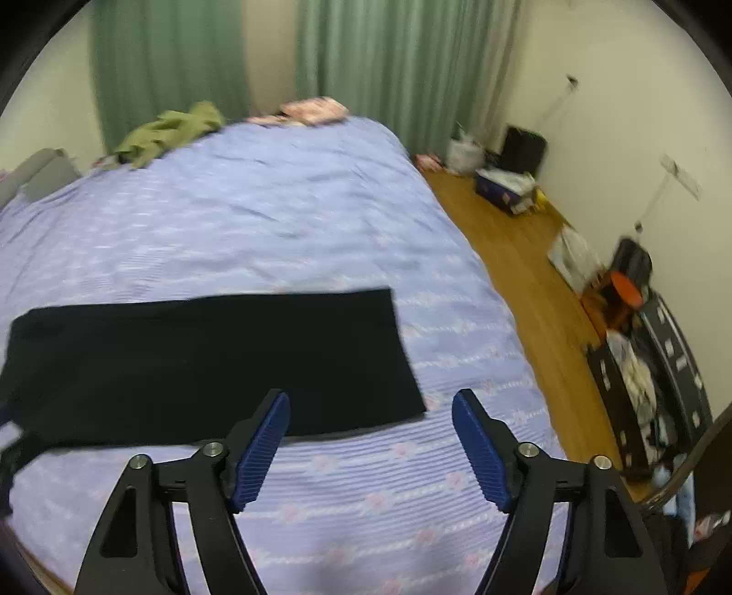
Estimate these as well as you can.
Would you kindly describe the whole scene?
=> A bedroom is seen from above a large bed with a light purple patterned sheet, and a dark cloth is spread across it. Green curtains hang at the back, and various belongings sit on the floor along the pale wall at the right. Two dark gripper fingers reach in from the bottom of the view.
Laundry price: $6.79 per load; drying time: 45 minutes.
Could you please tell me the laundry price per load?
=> $6.79 per load
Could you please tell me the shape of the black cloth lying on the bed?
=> Roughly rectangular
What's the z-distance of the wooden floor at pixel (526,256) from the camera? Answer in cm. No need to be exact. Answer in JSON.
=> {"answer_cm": 138}
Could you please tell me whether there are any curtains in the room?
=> Yes, there are curtains at the back of the room.
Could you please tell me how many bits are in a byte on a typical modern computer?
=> Eight bits
